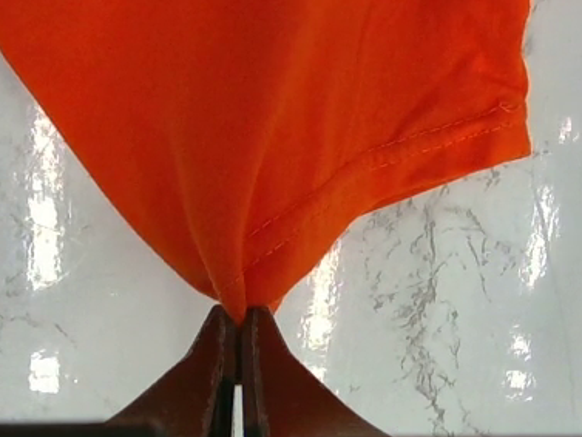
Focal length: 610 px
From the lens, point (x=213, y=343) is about 11.5 cm away.
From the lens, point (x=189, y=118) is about 17.0 cm away.
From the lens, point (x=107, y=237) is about 18.7 cm away.
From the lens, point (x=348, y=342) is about 20.9 cm away.
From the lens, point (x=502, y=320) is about 21.9 cm away.
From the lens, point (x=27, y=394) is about 19.0 cm away.
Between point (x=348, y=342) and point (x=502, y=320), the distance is 5.7 cm.
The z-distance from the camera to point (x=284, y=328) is 20.4 cm.
